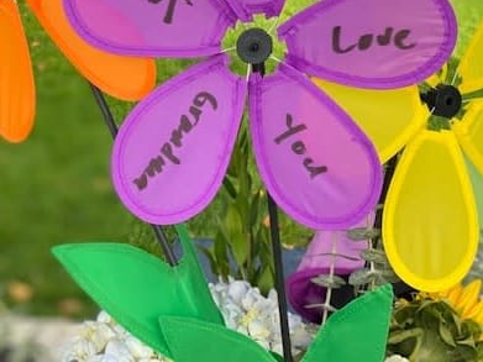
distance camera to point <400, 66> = 4.7 ft
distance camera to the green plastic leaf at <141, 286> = 4.9 ft
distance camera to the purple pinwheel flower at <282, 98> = 4.7 ft
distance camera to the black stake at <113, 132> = 5.0 ft
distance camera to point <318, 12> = 4.7 ft
